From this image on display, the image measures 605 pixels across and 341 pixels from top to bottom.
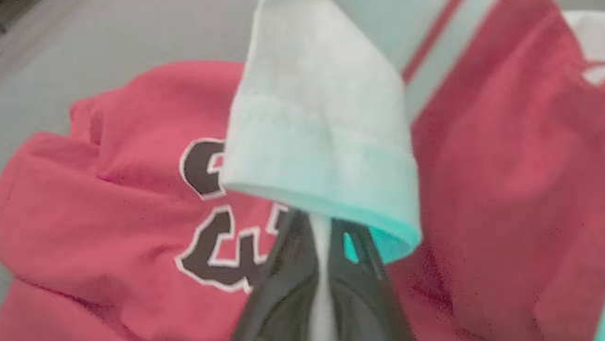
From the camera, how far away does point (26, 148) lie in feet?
0.947

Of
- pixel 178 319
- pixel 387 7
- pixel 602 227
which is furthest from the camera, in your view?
pixel 178 319

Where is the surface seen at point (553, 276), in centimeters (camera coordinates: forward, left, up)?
(11.3, -6.3, -2.7)

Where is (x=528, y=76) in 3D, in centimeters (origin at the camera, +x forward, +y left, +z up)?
(11.5, -5.8, 2.4)

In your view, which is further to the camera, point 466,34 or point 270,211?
point 270,211

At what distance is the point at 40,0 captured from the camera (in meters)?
1.898

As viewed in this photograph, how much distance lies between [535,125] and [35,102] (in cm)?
45.7

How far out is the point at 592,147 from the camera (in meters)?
0.104

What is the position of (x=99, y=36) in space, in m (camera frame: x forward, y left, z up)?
(0.489, 0.215, 0.141)

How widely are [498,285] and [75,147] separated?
0.880 ft

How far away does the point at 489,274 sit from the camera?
12.3cm

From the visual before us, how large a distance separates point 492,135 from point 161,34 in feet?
1.248

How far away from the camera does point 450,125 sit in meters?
0.126

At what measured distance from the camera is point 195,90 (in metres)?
0.271

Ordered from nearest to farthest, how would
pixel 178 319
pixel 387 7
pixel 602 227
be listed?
pixel 602 227 → pixel 387 7 → pixel 178 319

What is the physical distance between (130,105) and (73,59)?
23.9cm

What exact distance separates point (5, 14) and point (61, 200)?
214.3 centimetres

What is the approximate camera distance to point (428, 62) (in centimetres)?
12.3

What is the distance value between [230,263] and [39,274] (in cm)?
11.1

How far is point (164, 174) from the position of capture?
9.73 inches

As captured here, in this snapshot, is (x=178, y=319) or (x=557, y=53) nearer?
(x=557, y=53)

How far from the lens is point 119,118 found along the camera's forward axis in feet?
0.948

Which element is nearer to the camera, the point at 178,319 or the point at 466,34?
the point at 466,34
